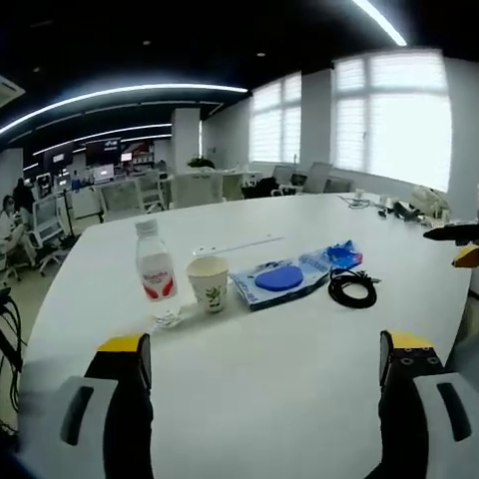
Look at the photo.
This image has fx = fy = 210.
**Suppose I mirror this picture across its horizontal axis. Would the bottle at pixel (154, 263) then appear on the right or left?**
Left.

**Suppose the planner flips the frame vertically. Which side, left or right, holds the bottle at pixel (154, 263)?**
Left.

